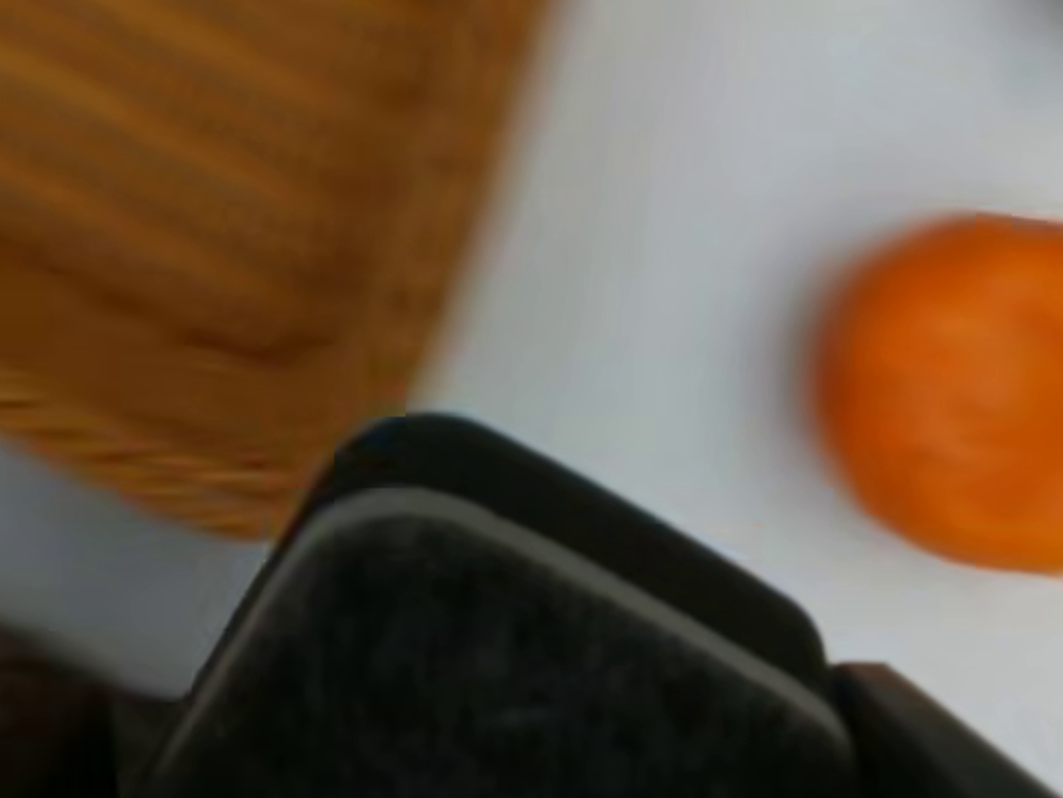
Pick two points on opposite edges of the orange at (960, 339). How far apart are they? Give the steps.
True size ≈ 6.4 cm
Edge pixels: (960, 217), (960, 562)
Size in the image = 562 - 217 = 345 px
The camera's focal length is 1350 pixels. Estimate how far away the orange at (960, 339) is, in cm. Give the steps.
Distance from the camera = focal length * true size / size in the image = 1350 * 6.4 / 345 = 25.0 cm
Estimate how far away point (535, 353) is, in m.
0.283
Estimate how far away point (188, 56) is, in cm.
29.2
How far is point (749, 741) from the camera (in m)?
0.094
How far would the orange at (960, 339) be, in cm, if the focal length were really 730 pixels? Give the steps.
Distance from the camera = focal length * true size / size in the image = 730 * 6.4 / 345 = 13.5 cm
